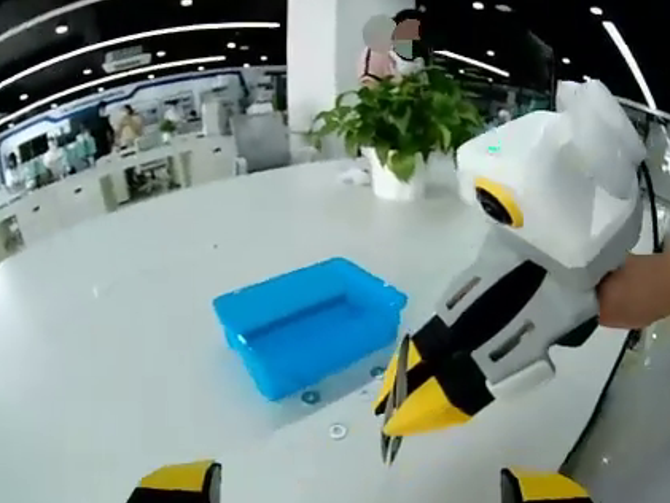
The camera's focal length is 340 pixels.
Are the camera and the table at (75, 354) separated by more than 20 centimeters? Yes.
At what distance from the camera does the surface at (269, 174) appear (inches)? 43.4
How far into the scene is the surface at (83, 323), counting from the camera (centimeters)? 38.8
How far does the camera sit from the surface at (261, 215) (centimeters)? 72.8
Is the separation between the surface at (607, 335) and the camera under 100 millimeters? No.
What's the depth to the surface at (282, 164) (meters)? 2.597
